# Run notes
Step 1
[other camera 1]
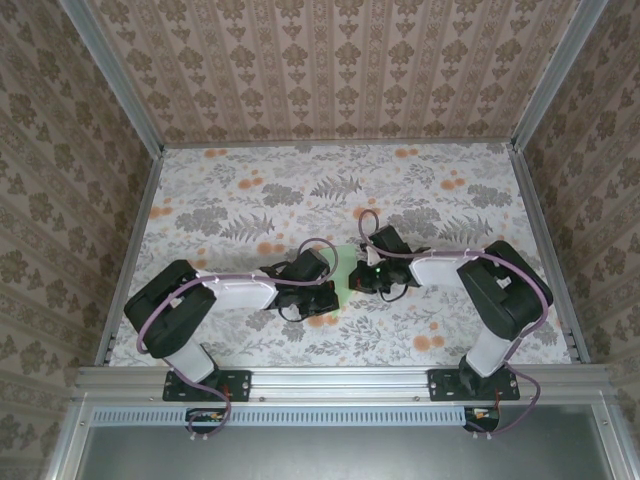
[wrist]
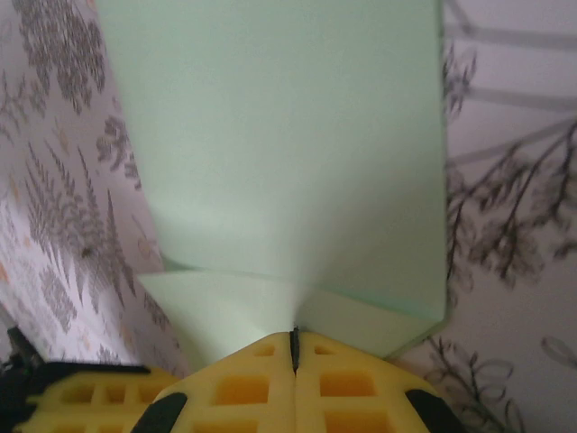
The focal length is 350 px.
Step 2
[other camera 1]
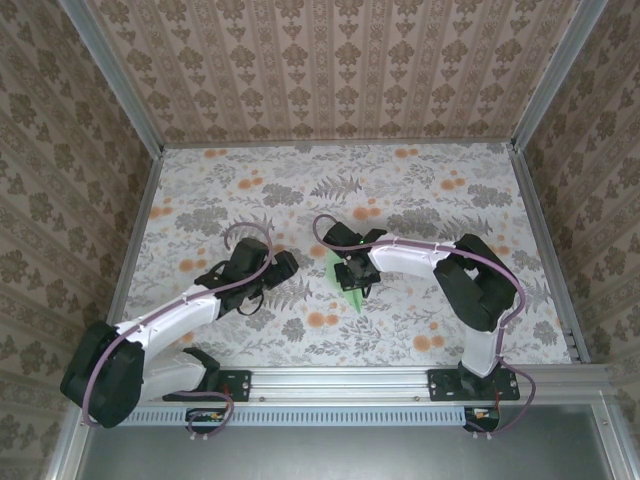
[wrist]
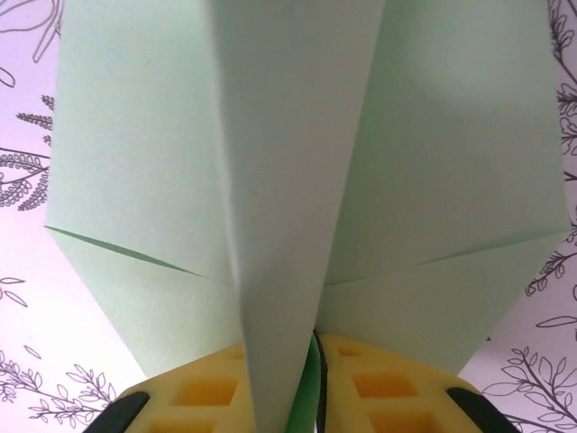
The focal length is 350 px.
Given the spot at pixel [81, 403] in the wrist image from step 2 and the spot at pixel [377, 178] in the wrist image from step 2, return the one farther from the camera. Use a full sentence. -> From the camera's viewpoint, the farther of the spot at pixel [81, 403] in the wrist image from step 2 and the spot at pixel [377, 178] in the wrist image from step 2 is the spot at pixel [81, 403] in the wrist image from step 2.
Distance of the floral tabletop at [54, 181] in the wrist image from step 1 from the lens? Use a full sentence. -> The floral tabletop at [54, 181] in the wrist image from step 1 sits 7.5in from the camera.
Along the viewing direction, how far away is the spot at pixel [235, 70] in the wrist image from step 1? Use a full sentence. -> The camera sees the spot at pixel [235, 70] in the wrist image from step 1 at a depth of 3.3in.
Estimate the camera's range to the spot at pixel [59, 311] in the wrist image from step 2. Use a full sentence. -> The image puts the spot at pixel [59, 311] in the wrist image from step 2 at a depth of 3.8in.
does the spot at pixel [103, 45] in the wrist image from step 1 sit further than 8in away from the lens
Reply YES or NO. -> NO
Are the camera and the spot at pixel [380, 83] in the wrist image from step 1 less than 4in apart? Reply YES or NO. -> YES
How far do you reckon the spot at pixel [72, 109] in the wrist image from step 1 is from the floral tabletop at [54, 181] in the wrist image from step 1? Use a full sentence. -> The 3D distance between the spot at pixel [72, 109] in the wrist image from step 1 and the floral tabletop at [54, 181] in the wrist image from step 1 comes to 2.3in.
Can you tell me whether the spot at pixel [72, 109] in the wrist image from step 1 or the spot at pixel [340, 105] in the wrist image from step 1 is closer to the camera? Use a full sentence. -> Between the spot at pixel [72, 109] in the wrist image from step 1 and the spot at pixel [340, 105] in the wrist image from step 1, the one that comes first in depth is the spot at pixel [340, 105] in the wrist image from step 1.
